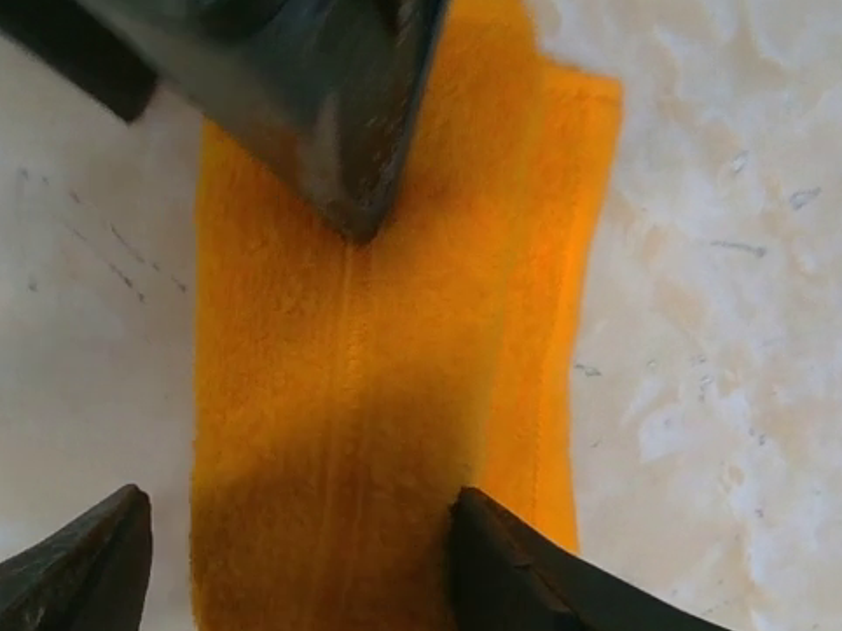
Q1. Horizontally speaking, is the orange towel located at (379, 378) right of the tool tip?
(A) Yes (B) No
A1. (A)

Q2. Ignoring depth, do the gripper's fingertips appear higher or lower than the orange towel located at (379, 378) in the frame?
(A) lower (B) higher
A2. (A)

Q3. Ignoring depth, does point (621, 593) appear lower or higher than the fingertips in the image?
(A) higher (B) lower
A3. (B)

